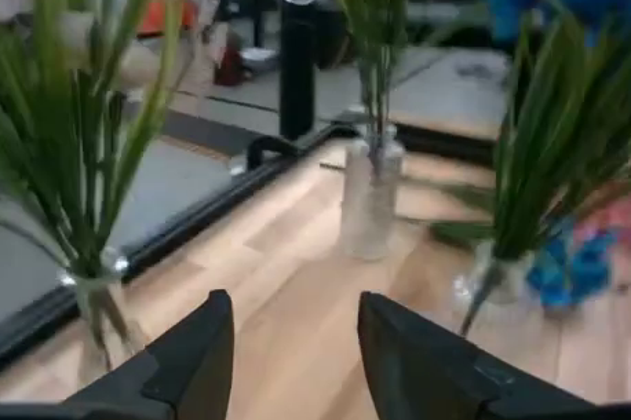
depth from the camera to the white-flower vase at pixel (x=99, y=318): 239 millimeters.
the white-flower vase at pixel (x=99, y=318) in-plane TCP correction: Left: 95 millimeters, down: 70 millimeters.
